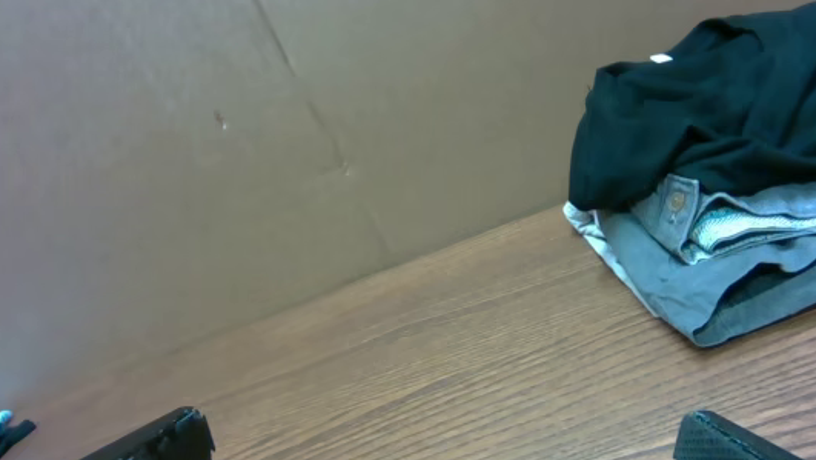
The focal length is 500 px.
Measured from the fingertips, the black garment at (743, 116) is 373 mm away.
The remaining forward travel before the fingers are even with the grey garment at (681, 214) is 258 mm.
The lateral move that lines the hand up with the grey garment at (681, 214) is 166 mm to the right.
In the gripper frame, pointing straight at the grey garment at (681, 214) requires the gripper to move down.
